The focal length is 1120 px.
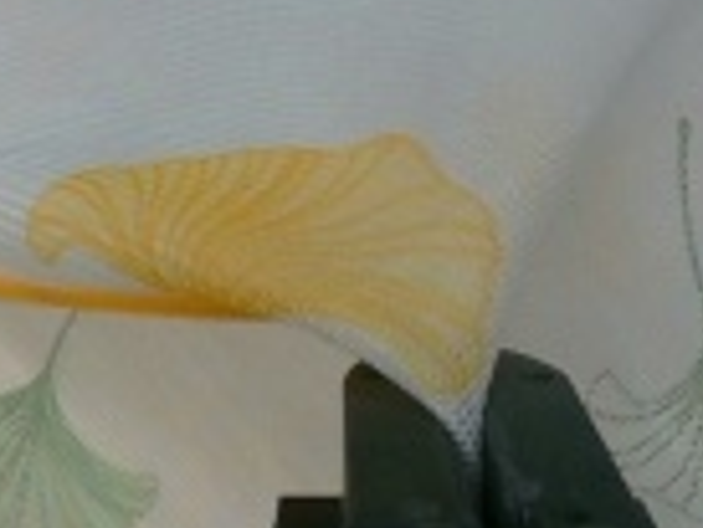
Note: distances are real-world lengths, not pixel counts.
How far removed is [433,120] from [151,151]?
46mm

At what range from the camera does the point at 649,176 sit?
0.730 ft

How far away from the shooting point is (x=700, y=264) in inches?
8.41

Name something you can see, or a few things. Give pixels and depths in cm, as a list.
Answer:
- bag fabric (469, 428): 9.8 cm

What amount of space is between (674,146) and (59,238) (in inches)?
4.80

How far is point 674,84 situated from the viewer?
0.764 ft

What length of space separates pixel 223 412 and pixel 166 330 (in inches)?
0.77

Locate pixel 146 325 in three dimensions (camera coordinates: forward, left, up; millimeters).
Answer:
(207, 38, -12)

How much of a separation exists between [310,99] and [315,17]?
0.058 ft

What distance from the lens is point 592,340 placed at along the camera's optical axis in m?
0.206

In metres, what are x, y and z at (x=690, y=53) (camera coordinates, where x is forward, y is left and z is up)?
(0.237, -0.070, 0.043)

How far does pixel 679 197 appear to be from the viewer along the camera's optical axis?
22.0 cm

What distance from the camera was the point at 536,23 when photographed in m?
0.195

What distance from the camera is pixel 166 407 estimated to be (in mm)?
199

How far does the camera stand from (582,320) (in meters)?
0.208

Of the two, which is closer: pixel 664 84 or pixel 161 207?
pixel 161 207
